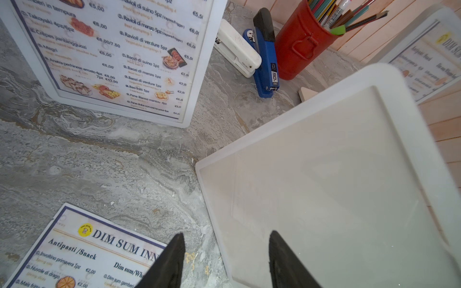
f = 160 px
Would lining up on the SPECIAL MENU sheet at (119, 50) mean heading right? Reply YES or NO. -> NO
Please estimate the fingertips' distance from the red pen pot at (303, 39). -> 32.2 cm
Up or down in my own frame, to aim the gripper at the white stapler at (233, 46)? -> up
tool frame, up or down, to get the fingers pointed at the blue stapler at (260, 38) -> up
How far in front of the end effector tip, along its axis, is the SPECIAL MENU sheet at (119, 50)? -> 11.3 cm
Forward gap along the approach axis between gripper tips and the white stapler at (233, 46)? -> 27.4 cm
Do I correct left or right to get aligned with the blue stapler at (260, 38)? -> right
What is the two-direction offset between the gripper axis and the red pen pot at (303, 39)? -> right by 13.4 cm / up by 11.8 cm
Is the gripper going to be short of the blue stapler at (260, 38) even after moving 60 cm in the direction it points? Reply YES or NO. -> NO
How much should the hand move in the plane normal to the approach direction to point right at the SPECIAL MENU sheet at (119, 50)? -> left by 10.2 cm / up by 9.6 cm
